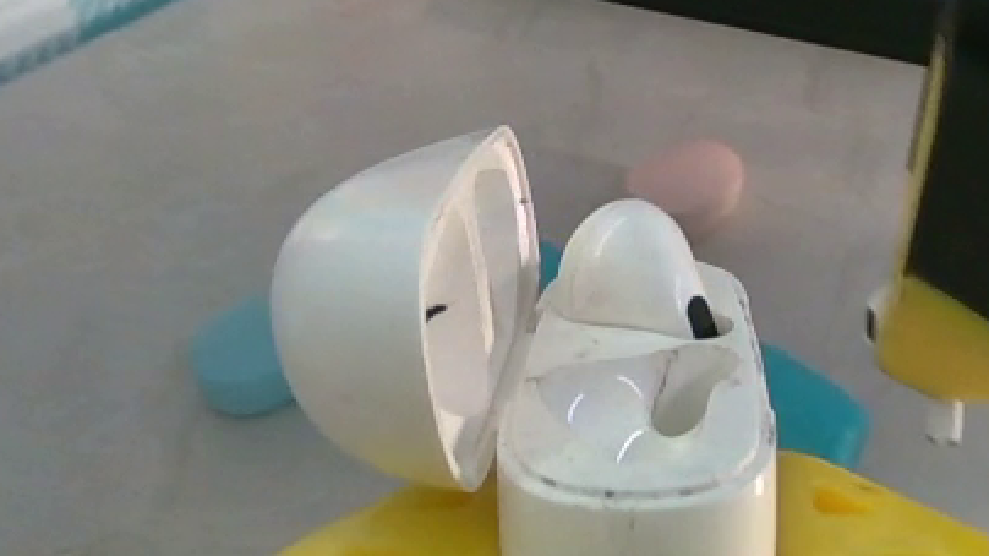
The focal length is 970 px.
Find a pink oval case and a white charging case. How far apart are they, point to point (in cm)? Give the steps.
Pink oval case: pixel (684, 177), depth ~ 43.5 cm
White charging case: pixel (632, 486), depth ~ 6.0 cm
Offset across the image ~ 2.3 cm
Depth offset = 43.5 - 6.0 = 37.5 cm
Distance = sqrt(offset across the image**2 + depth offset**2) = sqrt(2.3**2 + 37.5**2) = 37.6 cm
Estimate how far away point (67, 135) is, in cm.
47.5
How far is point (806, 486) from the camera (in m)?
0.078
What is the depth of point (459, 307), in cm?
7.8
